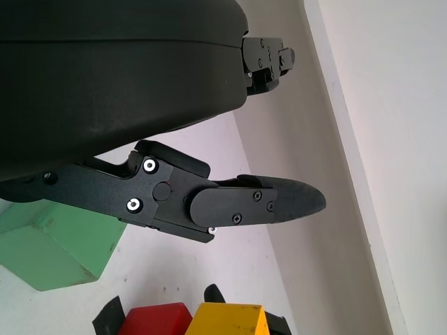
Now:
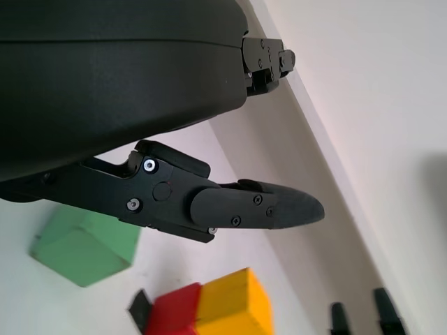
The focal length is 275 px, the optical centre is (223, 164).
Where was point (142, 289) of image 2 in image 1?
[115, 298]
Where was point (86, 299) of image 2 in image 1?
[41, 306]
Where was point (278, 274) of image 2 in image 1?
[275, 291]
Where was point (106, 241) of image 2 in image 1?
[69, 247]
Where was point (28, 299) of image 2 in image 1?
out of view
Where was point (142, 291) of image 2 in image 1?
[114, 301]
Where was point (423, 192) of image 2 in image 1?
out of view
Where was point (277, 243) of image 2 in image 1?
[281, 258]
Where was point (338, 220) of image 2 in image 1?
[351, 246]
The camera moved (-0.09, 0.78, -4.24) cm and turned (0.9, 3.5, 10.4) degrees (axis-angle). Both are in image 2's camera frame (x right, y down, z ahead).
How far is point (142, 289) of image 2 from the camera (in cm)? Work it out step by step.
Same point in image 1: (115, 298)
Lens distortion: small
Corrected for the turn = (115, 298) rotated by (-0.9, -3.5, -10.4) degrees = (122, 326)
Shift in y = 326 − 289 = 37 px
Pixels from centre = 326 − 164 = 162 px
Depth = (focal length × move down − pixels from centre × move ahead) / shift = (275 × 0.78 − 162 × (-4.24)) / 37 = (214.5 − (-686.88)) / 37 = 901.38 / 37 = 24.4 cm
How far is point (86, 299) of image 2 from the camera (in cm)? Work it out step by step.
Same point in image 1: (41, 306)
Lens distortion: small
Corrected for the turn = (41, 306) rotated by (-0.9, -3.5, -10.4) degrees = (45, 351)
Shift in y = 351 − 299 = 52 px
Pixels from centre = 351 − 164 = 187 px
Depth = (focal length × move down − pixels from centre × move ahead) / shift = (275 × 0.78 − 187 × (-4.24)) / 52 = (214.5 − (-792.88)) / 52 = 1007.38 / 52 = 19.4 cm
